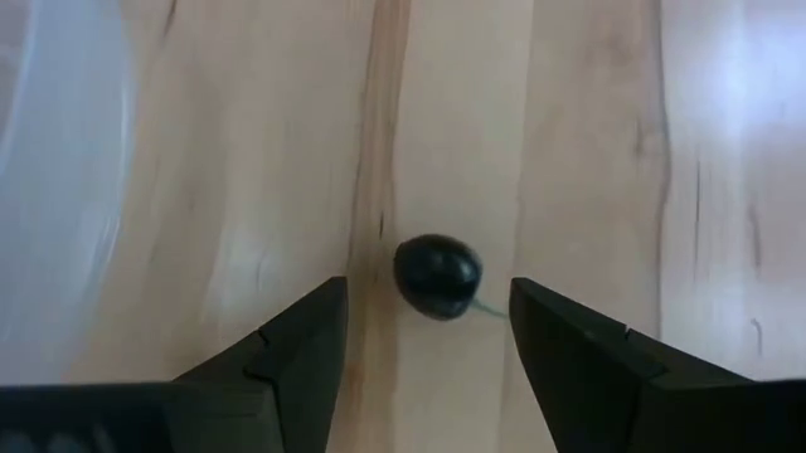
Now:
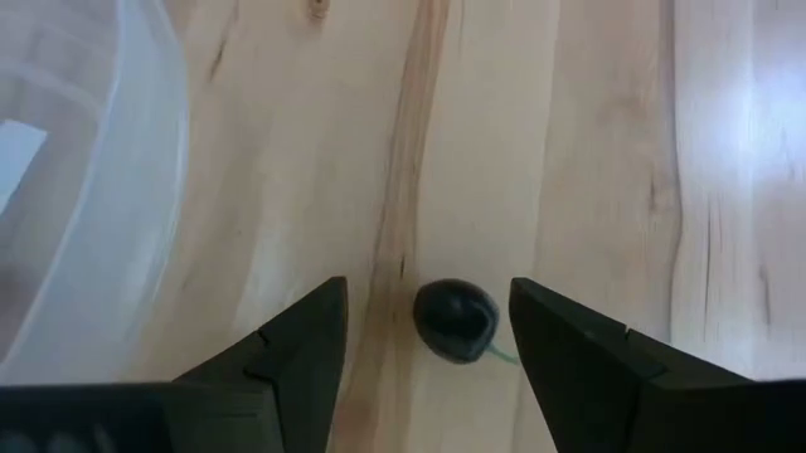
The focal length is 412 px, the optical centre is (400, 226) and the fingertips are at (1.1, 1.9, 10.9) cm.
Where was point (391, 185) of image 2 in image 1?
[365, 141]
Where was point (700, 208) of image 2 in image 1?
[689, 151]
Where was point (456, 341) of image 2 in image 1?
[439, 298]
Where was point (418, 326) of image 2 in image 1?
[400, 285]
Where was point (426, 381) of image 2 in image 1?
[410, 341]
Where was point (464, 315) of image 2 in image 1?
[446, 270]
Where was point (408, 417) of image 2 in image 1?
[394, 379]
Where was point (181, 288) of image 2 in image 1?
[147, 263]
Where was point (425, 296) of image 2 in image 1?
[405, 254]
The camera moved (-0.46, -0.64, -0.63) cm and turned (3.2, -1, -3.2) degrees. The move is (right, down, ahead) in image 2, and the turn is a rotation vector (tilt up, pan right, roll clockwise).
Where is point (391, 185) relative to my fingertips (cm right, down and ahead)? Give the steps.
In image 1: (365, 141)
Lens distortion: small
With the camera's turn undone = (365, 141) rotated by (-3.2, 1, 3.2) degrees = (377, 163)
Parallax in y = 163 - 185 = -22 px
Pixels from centre = 163 - 226 = -63 px
Depth = (focal length * move down - pixels from centre * move ahead) / parallax = (412 * (-0.64) - (-63) * (-0.63)) / (-22) = (-263.68 - 39.69) / (-22) = -303.37 / (-22) = 13.8 cm
Right of the camera = (x - centre x) * depth / focal length = (391 - 400) * 13.8 / 412 = -0.3 cm
Down from the camera = (y - centre y) * depth / focal length = (185 - 226) * 13.8 / 412 = -1.4 cm
Offset = (right, down, depth) - fingertips = (-0.3, -1.4, 13.8) - (1.1, 1.9, 10.9) = (-1.4, -3.3, 2.9) cm
Would closing now pinch that exact spot? no
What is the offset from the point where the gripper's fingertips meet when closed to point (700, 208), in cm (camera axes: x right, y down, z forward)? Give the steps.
In image 1: (689, 151)
Lens distortion: small
With the camera's turn undone = (689, 151) rotated by (-3.2, 1, 3.2) degrees = (701, 190)
Parallax in y = 190 - 208 = -18 px
Pixels from centre = 190 - 226 = -36 px
Depth = (focal length * move down - pixels from centre * move ahead) / parallax = (412 * (-0.64) - (-36) * (-0.63)) / (-18) = (-263.68 - 22.68) / (-18) = -286.36 / (-18) = 15.9 cm
Right of the camera: about 11.8 cm
Down from the camera: about -0.7 cm
Offset = (right, down, depth) - fingertips = (11.8, -0.7, 15.9) - (1.1, 1.9, 10.9) = (10.7, -2.6, 5.0) cm
Would closing now pinch that exact spot? no
